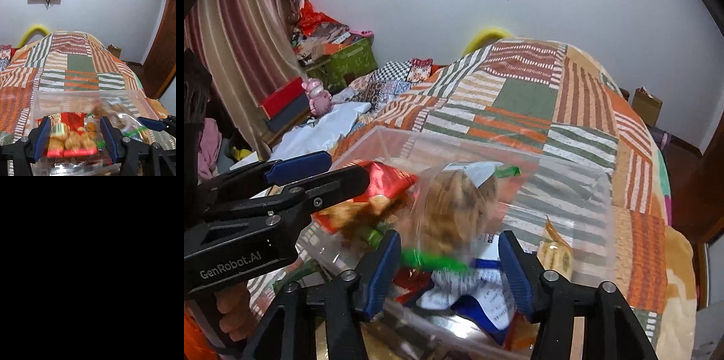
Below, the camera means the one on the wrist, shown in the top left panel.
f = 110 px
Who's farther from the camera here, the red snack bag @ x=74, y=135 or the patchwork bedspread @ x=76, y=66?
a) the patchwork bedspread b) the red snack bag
a)
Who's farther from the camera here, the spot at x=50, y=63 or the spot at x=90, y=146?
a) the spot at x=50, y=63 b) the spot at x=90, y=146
a)
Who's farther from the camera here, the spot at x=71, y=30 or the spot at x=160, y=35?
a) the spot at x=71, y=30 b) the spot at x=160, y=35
b)
